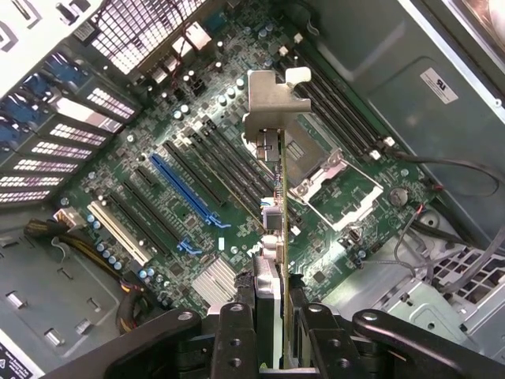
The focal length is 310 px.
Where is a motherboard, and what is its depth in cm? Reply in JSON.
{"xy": [172, 201], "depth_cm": 33.7}
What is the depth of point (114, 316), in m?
0.293
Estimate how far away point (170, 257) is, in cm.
33.9
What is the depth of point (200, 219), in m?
0.338
